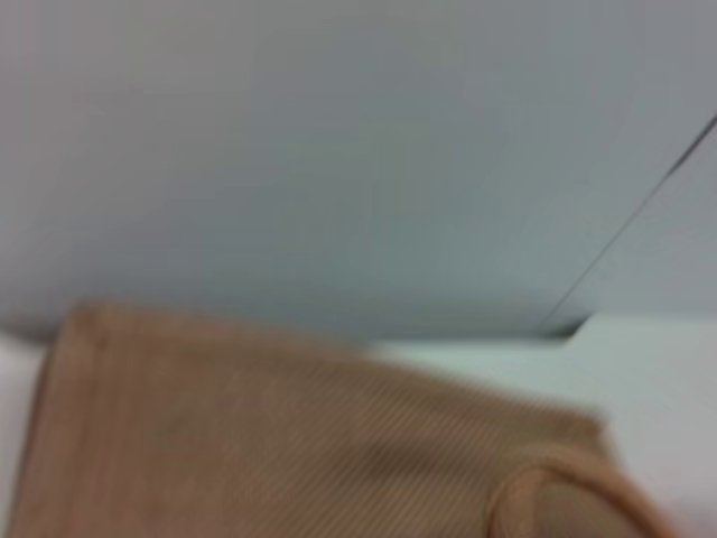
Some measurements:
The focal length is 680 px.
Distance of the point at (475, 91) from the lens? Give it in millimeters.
Roughly 367 mm from the viewpoint.
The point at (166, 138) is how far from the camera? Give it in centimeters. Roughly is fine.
Roughly 36 cm from the viewpoint.
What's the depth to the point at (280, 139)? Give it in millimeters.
The depth is 370 mm.
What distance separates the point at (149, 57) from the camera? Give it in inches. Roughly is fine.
That's 13 in.
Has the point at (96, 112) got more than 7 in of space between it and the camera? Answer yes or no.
Yes.
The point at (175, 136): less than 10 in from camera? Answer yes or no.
No.
